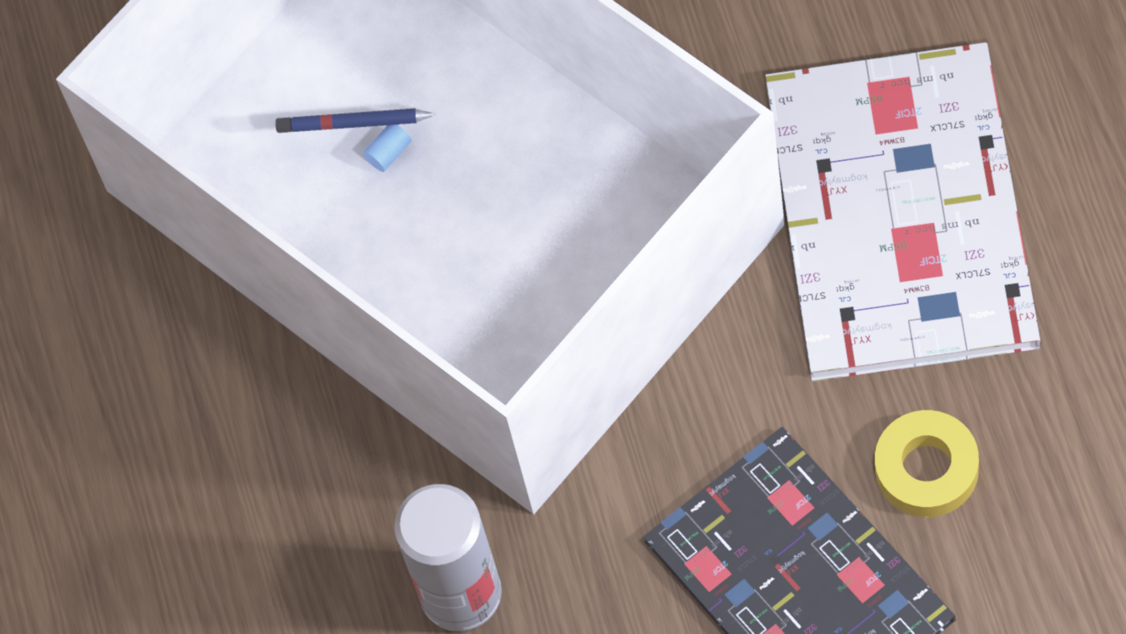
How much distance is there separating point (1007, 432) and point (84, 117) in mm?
631

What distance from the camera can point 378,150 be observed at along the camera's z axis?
2750 mm

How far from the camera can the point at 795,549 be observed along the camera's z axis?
262.4 centimetres

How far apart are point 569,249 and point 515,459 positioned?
0.679ft

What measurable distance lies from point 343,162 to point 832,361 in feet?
1.199

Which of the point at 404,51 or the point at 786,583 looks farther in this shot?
the point at 404,51

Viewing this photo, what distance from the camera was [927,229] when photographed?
2698 mm

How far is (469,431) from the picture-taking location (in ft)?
8.540

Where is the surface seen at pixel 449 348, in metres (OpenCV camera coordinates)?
(-0.075, 0.021, 2.709)

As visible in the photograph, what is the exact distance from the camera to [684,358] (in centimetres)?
269.5

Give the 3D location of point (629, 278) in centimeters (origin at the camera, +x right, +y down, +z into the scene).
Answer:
(4.1, -2.4, 253.7)

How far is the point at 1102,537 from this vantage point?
2619 mm

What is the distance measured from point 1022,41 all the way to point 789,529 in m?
0.386

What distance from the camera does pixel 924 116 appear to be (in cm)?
273.1

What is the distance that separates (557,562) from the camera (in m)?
2.646

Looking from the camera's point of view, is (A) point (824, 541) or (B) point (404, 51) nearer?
(A) point (824, 541)
